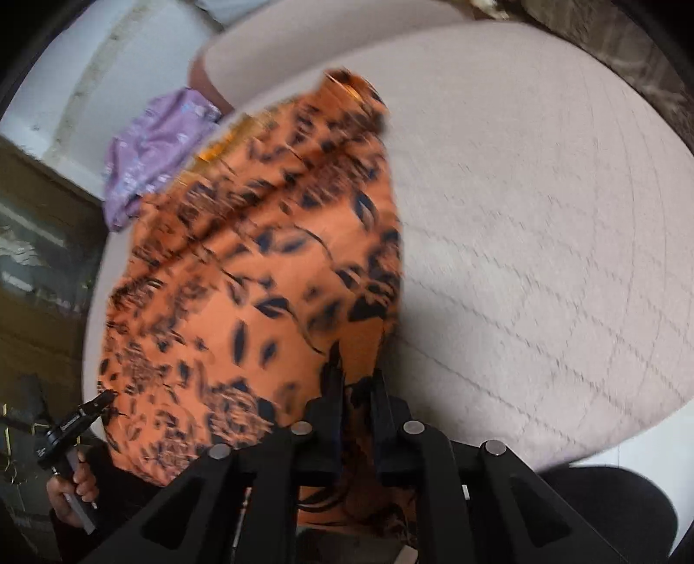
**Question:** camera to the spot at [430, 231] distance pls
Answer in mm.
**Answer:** approximately 168 mm

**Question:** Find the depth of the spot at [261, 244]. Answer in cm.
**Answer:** approximately 21.1 cm

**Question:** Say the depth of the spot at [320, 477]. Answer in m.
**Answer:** approximately 0.067 m

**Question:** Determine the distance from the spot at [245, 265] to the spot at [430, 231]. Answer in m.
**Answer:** approximately 0.148 m

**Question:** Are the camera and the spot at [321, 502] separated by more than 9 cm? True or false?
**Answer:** true

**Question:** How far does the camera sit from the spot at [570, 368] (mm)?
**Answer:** approximately 105 mm

